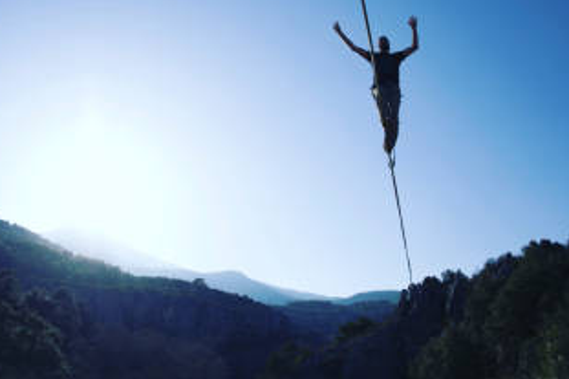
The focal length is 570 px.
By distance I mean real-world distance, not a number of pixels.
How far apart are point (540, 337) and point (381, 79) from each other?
3164 centimetres

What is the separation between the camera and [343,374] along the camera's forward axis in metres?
59.3

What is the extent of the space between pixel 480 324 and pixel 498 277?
14.7 feet

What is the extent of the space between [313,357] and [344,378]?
569cm

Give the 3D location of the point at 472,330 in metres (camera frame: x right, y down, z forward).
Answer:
(14.90, 11.16, 46.72)

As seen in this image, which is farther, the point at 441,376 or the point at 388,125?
the point at 441,376

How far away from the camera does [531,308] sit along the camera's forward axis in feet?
137

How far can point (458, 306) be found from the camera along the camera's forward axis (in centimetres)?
5505

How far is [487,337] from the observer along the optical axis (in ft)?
145

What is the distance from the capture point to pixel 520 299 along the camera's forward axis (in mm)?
41997

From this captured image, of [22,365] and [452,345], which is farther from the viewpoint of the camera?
[22,365]

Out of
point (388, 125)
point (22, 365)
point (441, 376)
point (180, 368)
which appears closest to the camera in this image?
point (388, 125)

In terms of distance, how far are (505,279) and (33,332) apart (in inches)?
1948

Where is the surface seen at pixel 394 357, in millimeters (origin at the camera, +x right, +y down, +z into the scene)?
(10901, 16855, 58650)

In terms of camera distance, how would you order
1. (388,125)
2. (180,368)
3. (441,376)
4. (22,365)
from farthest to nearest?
(180,368) → (22,365) → (441,376) → (388,125)

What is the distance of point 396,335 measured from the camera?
6017 centimetres

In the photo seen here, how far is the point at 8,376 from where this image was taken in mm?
54920

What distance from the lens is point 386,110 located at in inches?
321

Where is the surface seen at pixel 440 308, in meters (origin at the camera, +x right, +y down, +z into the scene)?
(15.58, 11.94, 59.00)

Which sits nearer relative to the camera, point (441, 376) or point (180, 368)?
point (441, 376)

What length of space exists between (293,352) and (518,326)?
3513 cm

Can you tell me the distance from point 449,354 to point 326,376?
743 inches

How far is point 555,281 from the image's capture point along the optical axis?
41.4 m
